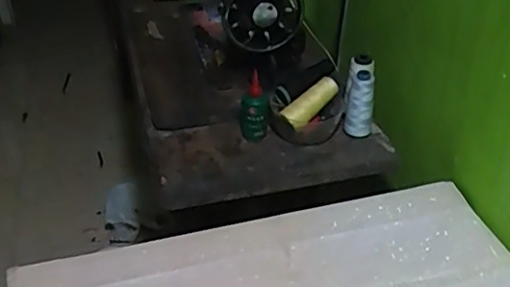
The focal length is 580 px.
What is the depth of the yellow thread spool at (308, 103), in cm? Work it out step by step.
Endpoints: (287, 122), (337, 83)
Actual span ≈ 10.4 cm
Span in pixels = √((337 − 287)² + (122 − 83)²) = 63 px
Distance from the camera = focal length × actual span ÷ span in pixels = 580 × 10.4 ÷ 63 = 95.7 cm
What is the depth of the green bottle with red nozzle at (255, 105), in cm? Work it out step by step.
Endpoints: (256, 69), (252, 141)
Actual span ≈ 11.6 cm
Span in pixels = √((256 − 252)² + (141 − 69)²) = 72 px
Distance from the camera = focal length × actual span ÷ span in pixels = 580 × 11.6 ÷ 72 = 93.4 cm
